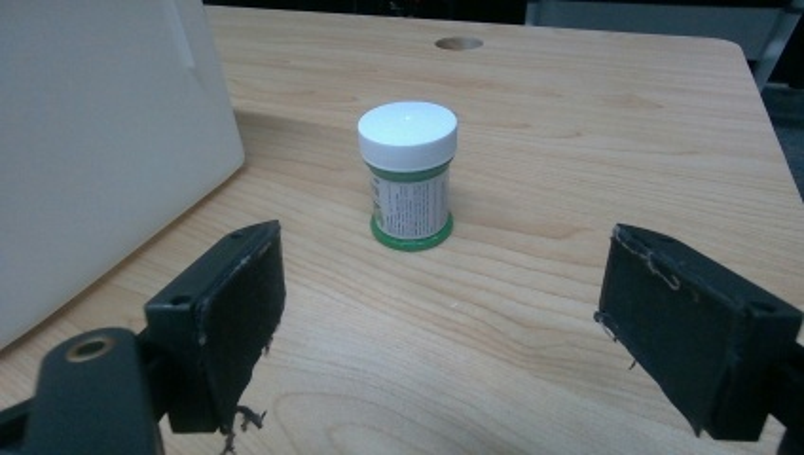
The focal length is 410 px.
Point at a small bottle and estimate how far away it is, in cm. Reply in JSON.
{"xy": [406, 127], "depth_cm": 16.2}
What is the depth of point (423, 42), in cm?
43.6
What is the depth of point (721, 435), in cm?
6.6
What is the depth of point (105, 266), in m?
0.176
